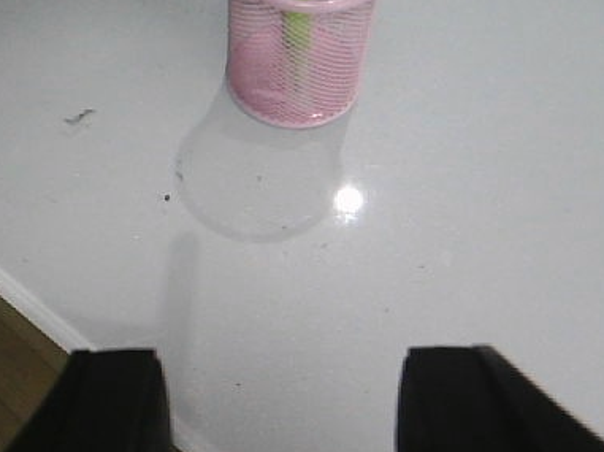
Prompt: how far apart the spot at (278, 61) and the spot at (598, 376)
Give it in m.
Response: 0.221m.

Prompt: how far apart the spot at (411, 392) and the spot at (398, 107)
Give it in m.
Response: 0.369m.

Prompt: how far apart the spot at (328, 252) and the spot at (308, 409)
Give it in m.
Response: 0.084m.

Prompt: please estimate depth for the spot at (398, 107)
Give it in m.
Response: 0.464m.

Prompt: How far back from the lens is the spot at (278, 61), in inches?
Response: 15.8in.

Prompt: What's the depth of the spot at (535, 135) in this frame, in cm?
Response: 46.2cm.

